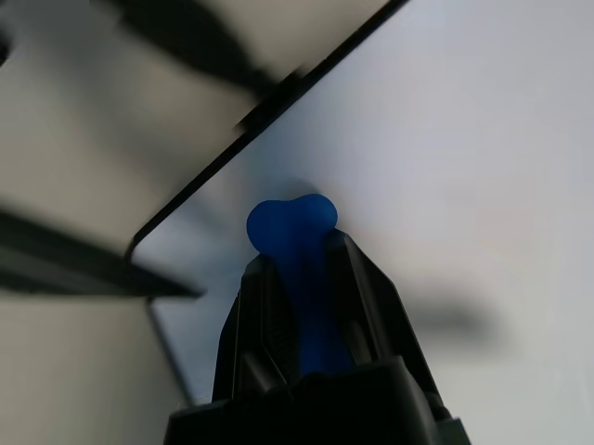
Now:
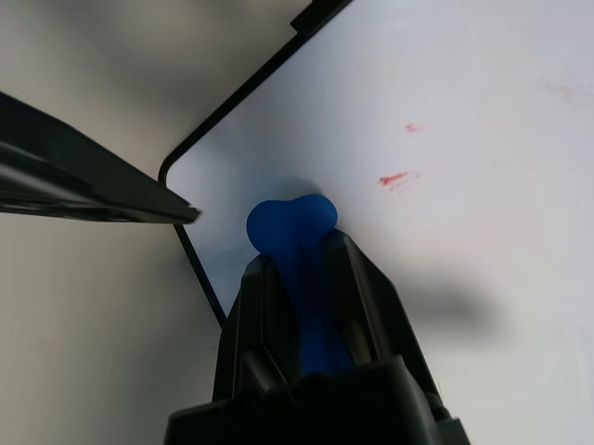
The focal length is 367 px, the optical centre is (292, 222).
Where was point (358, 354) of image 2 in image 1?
on the gripper
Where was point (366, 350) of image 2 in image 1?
on the gripper
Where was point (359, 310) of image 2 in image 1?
on the gripper
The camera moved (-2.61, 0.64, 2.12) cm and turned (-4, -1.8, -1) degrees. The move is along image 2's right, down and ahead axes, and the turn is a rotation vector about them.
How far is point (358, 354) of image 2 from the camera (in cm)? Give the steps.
Match in image 1: it moves with the camera, so can't triangulate
Depth by eye ≈ 8.3 cm
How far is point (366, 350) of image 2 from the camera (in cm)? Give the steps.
Match in image 1: it moves with the camera, so can't triangulate
Depth by eye ≈ 8.2 cm
